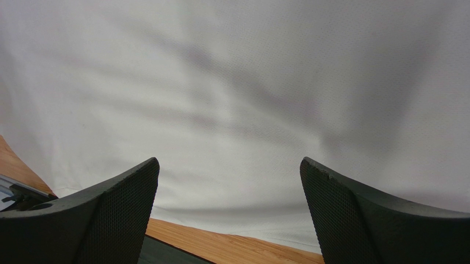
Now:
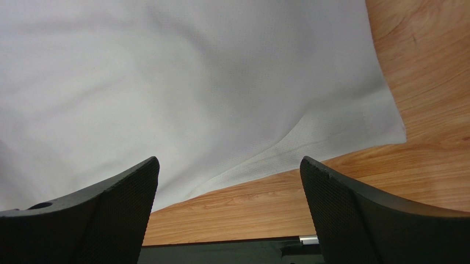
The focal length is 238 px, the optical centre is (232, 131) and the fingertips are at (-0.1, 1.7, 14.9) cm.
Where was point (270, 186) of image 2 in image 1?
[305, 261]
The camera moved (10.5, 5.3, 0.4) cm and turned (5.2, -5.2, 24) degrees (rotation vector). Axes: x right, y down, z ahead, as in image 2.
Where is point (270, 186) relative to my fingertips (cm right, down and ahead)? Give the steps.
In image 1: (305, 261)
Lens distortion: small
With the camera's turn undone = (305, 261) rotated by (-5.2, 5.2, -24) degrees = (390, 246)
Disparity in x = 390 - 270 = 120 px
Pixels from centre = 390 - 232 = 158 px
Depth = (focal length * move right - pixels from centre * move ahead) / disparity = (238 * 10.5 - 158 * 0.4) / 120 = (2499 - 63.2) / 120 = 2435.8 / 120 = 20.3 cm
Right of the camera = (x - centre x) * depth / focal length = (270 - 232) * 20.3 / 238 = 3.2 cm
Down from the camera = (y - centre y) * depth / focal length = (186 - 131) * 20.3 / 238 = 4.7 cm
From the fingertips = (right, down, depth) - fingertips = (3.2, 4.7, 20.3) - (-0.1, 1.7, 14.9) = (3.3, 3.0, 5.4) cm
Between the fingers? no
